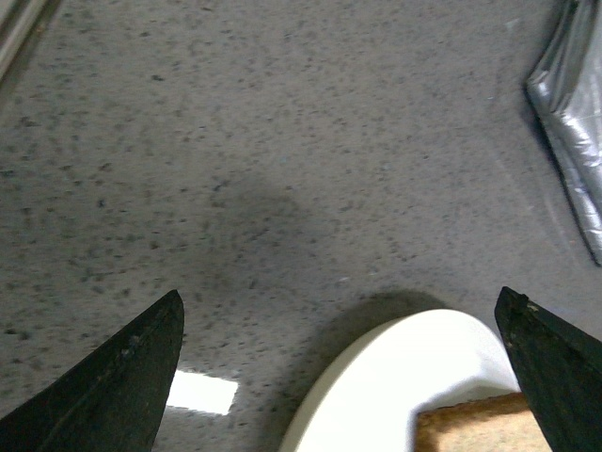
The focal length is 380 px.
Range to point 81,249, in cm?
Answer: About 12.3 cm.
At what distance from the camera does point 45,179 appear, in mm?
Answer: About 119 mm.
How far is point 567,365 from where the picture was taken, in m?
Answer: About 0.076 m.
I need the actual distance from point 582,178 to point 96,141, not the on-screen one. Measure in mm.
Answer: About 340 mm.
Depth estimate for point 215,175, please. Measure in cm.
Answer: About 14.9 cm.
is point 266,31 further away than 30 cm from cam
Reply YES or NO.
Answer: NO.
